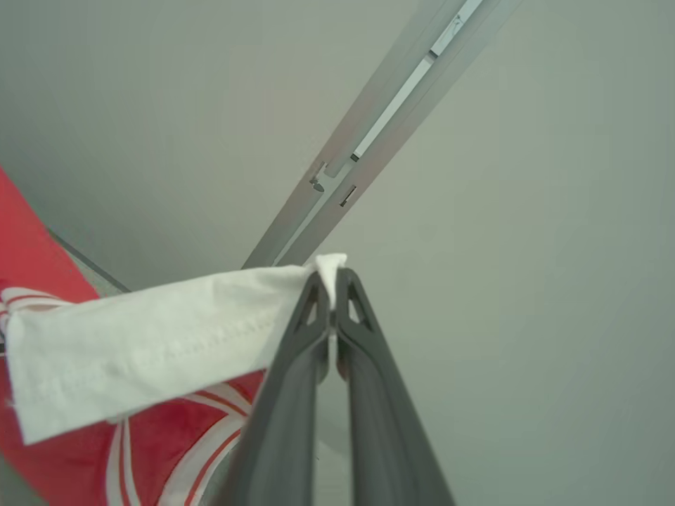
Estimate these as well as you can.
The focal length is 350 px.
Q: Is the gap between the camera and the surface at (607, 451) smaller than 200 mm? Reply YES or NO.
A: NO
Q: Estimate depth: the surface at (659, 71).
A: 14.2 in
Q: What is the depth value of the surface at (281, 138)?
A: 17.9 in
